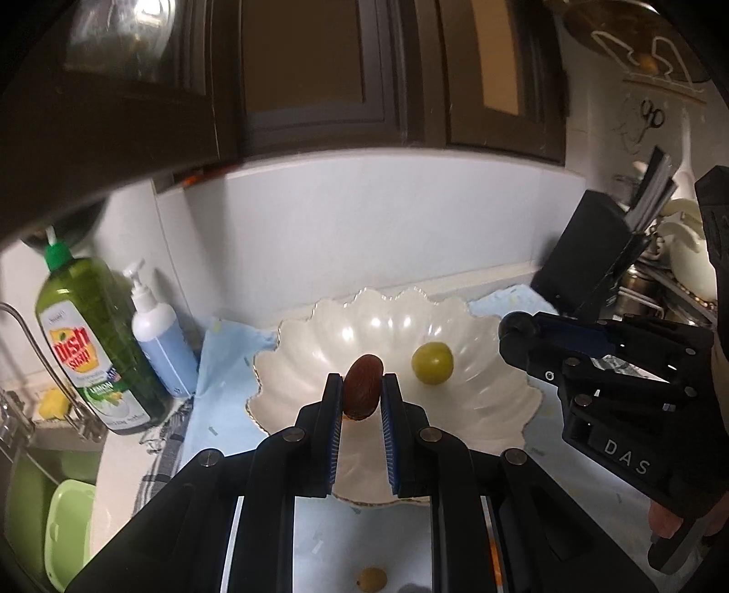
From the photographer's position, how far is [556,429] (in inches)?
9.23

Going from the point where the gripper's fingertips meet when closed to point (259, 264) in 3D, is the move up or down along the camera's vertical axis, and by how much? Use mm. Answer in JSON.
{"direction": "up", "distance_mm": 91}

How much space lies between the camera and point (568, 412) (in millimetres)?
75

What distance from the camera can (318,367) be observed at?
0.331 m

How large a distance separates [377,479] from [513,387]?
16.0 centimetres

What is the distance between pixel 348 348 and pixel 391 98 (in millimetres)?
420

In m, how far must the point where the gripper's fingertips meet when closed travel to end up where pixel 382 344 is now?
0.232

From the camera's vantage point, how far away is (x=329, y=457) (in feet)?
0.227

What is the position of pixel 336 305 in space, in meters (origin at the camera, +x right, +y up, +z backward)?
(-0.031, 0.006, -0.360)

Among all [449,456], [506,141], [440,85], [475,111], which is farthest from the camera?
[506,141]

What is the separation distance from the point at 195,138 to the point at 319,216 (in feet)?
0.568

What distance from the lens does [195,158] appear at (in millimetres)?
184

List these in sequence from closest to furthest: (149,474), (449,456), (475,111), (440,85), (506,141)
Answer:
(449,456), (149,474), (440,85), (475,111), (506,141)

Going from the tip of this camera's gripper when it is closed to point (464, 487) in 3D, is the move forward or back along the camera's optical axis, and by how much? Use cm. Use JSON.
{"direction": "back", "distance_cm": 7.8}

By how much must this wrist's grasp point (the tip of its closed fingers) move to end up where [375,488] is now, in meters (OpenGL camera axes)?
(0.011, -0.101, -0.052)

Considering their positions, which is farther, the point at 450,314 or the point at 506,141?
the point at 506,141

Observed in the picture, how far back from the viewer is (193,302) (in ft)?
1.036

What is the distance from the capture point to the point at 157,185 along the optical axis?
0.232 m

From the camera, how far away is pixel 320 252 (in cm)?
34.2

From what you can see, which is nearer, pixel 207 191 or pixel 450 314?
pixel 207 191

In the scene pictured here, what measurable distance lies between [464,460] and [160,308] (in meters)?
0.320

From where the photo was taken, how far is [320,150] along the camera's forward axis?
0.324 meters

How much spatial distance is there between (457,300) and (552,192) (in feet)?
1.074

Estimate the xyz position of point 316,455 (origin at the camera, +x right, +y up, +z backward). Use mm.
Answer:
(-12, -41, -70)

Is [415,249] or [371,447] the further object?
[415,249]

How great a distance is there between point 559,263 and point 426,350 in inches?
12.21

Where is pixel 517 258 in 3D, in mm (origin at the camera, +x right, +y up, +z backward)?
(295, 97, -462)
